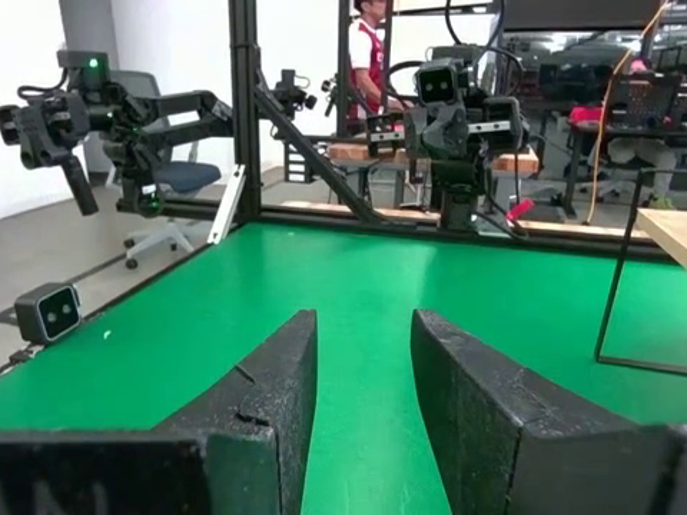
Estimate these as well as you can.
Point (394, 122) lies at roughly 64.7 centimetres from the camera.
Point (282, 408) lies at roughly 6.3 centimetres from the camera.
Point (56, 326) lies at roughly 45.7 centimetres from the camera.
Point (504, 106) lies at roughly 60.2 centimetres from the camera.
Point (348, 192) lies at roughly 88.9 centimetres from the camera.
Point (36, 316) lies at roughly 43.5 centimetres from the camera.
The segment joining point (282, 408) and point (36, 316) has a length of 46.9 centimetres.
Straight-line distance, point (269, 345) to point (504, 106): 60.0 centimetres.
